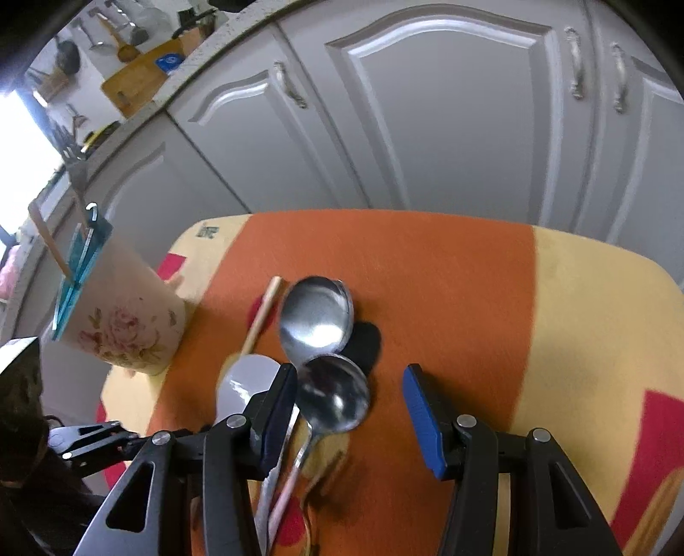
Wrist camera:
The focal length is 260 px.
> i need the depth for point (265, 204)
It's roughly 29.4 in from the lens.
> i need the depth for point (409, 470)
It's roughly 4.0 in from the lens.
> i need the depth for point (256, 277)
It's roughly 8.2 in from the lens.
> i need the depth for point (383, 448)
It's roughly 4.4 in from the lens.
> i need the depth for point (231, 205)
It's roughly 29.7 in from the lens.
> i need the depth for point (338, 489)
It's roughly 4.2 in from the lens.
